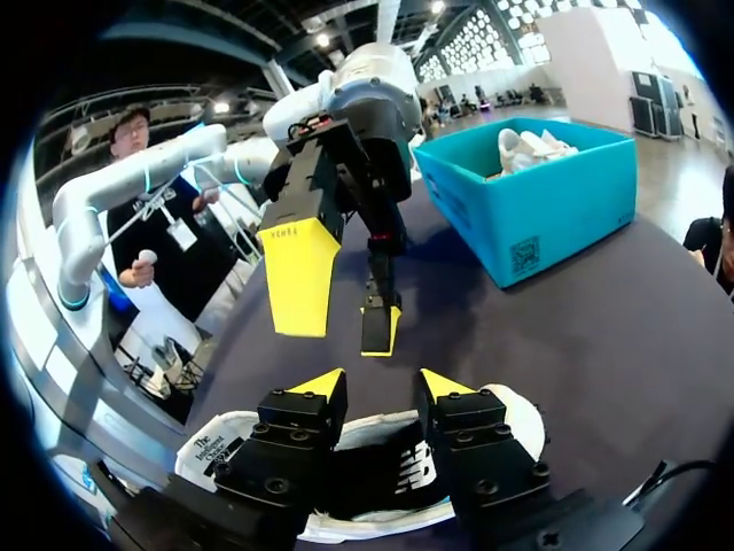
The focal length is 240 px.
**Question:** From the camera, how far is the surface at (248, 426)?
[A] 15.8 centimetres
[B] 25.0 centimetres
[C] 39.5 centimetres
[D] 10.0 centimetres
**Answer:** D

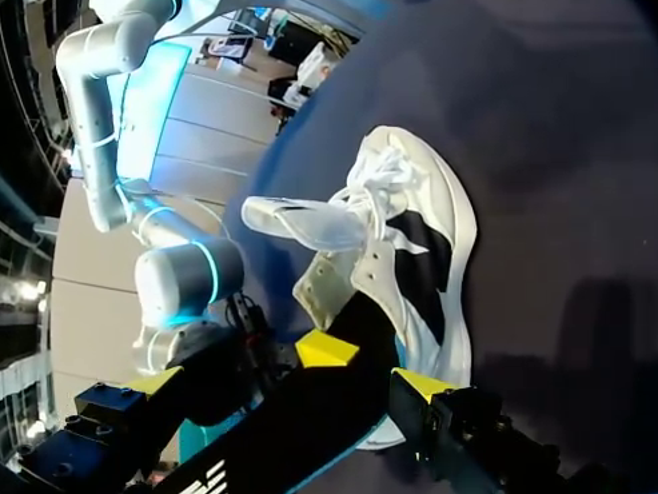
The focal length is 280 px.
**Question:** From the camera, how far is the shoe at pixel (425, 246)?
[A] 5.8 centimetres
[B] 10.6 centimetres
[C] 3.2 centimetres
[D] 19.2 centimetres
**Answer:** D

